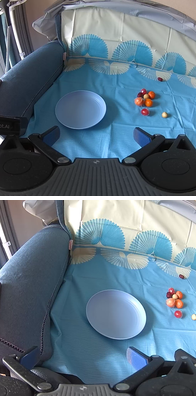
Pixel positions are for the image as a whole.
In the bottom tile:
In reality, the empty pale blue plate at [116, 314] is 202 mm wide.
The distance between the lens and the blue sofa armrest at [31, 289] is 331 mm.
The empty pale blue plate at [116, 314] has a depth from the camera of 437 mm.
